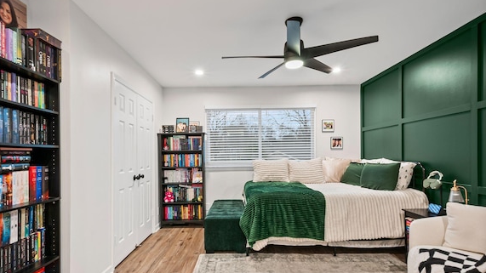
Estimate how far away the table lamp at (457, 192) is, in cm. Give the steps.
Edge pixels: (455, 179), (455, 202)
True size ≈ 22.4 cm
Apparent size = 202 − 179 = 23 px
Focal length ≈ 270 px
Depth = focal length × true size ÷ apparent size = 270 × 22.4 ÷ 23 = 263.0 cm
